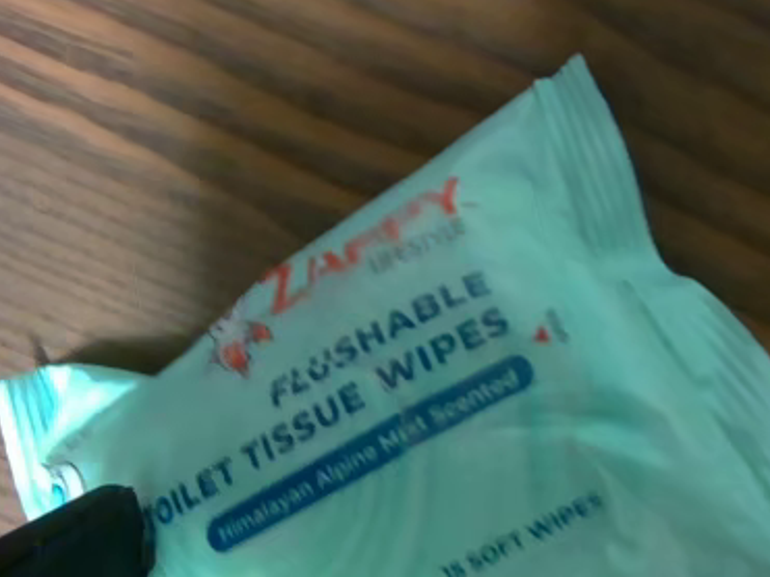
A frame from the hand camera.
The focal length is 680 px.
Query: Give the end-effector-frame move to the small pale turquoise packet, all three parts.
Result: Right: 0.1 centimetres, up: 1.4 centimetres, back: 0.2 centimetres.
